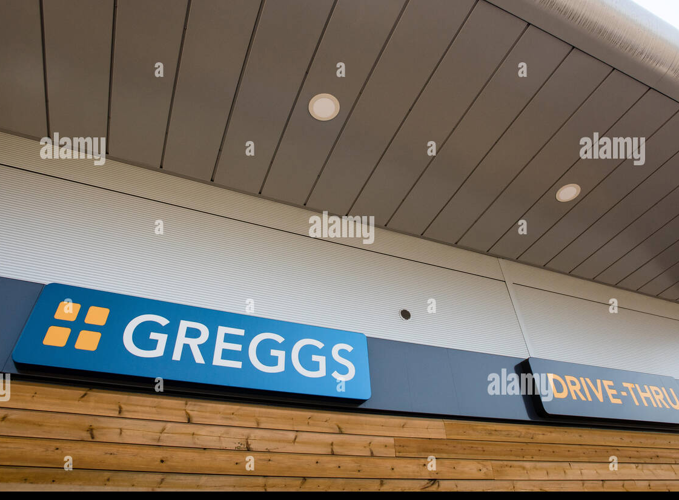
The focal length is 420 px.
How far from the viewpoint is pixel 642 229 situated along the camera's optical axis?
4113mm

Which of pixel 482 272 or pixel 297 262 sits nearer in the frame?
pixel 297 262

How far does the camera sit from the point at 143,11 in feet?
8.06

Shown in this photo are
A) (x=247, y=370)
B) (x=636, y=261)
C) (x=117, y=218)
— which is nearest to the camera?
(x=247, y=370)

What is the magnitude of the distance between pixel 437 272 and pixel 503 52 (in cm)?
191

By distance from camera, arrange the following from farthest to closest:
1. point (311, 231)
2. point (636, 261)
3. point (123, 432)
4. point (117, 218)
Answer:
point (636, 261) → point (311, 231) → point (117, 218) → point (123, 432)

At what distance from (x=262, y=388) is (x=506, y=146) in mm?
2499

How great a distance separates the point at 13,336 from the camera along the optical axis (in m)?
2.16

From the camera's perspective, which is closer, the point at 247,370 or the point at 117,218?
the point at 247,370

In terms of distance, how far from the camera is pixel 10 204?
2677 millimetres

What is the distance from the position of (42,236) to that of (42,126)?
2.84 feet

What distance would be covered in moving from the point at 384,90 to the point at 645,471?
3532 millimetres

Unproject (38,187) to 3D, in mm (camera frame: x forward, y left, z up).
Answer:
(2825, 1998, 415)

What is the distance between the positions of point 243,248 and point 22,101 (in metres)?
1.72

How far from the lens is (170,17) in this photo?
2.49m

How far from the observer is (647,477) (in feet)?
10.6

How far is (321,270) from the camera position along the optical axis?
3.42 meters

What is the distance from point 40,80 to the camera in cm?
271

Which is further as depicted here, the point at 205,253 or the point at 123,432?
the point at 205,253

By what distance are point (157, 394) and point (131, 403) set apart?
13 centimetres

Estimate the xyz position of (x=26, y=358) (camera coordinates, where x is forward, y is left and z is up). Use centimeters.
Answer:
(206, 153, -53)

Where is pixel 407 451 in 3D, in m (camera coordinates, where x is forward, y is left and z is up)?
(2.64, -0.43, -1.27)

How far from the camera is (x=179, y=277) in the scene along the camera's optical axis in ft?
9.39
